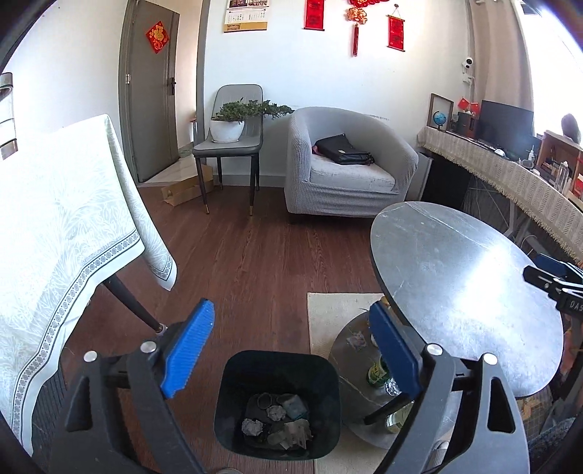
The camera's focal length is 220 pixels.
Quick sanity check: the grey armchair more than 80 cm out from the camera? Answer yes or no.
Yes.
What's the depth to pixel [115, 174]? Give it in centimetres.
30.1 cm.
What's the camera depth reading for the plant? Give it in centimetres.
126.2 cm.
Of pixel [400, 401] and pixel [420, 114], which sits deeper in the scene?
Pixel [420, 114].
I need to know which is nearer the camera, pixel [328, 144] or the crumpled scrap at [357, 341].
The crumpled scrap at [357, 341].
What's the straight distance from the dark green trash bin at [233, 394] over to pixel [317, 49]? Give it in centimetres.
186.6 cm.
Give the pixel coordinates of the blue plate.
The camera can't see the blue plate from here.
